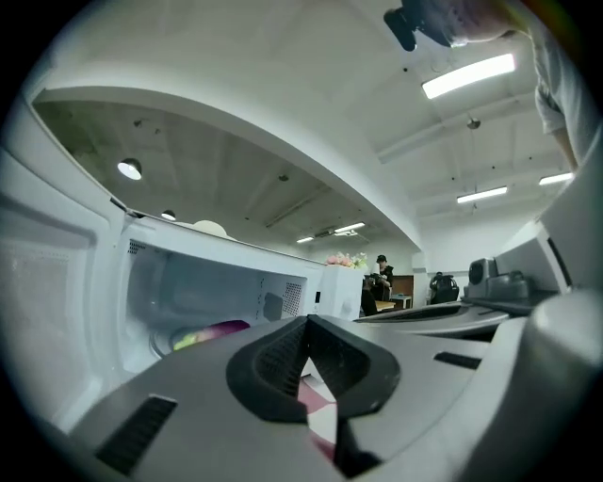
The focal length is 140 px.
point (322, 166) depth beyond point (324, 345) = 1.32 metres
point (337, 241) depth beyond point (200, 265) = 4.68 metres
point (361, 249) depth beyond point (211, 275) = 4.43 metres
point (208, 170) distance from lens = 2.69 metres
line length point (337, 241) to point (361, 249) = 0.88 metres
measured distance point (324, 345) to point (211, 275) = 0.41 metres
